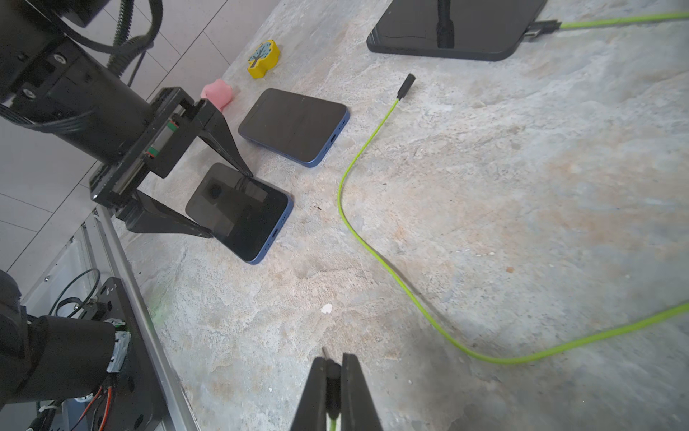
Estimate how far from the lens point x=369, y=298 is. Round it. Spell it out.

seventeen centimetres

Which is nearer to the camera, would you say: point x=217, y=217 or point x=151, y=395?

point x=151, y=395

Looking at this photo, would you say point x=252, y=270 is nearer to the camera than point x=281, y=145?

yep

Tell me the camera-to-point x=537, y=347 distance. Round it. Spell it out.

twelve centimetres

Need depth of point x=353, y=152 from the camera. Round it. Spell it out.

twenty-three centimetres

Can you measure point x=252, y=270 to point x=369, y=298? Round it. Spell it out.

twelve centimetres

